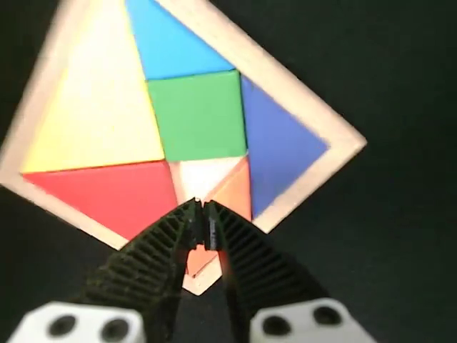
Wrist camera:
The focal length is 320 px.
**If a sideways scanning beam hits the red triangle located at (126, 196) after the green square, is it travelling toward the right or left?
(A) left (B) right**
(A)

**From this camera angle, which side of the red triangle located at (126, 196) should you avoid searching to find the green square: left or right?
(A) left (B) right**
(A)

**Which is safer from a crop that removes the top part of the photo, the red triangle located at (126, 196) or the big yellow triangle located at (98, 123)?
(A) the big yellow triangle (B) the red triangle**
(B)

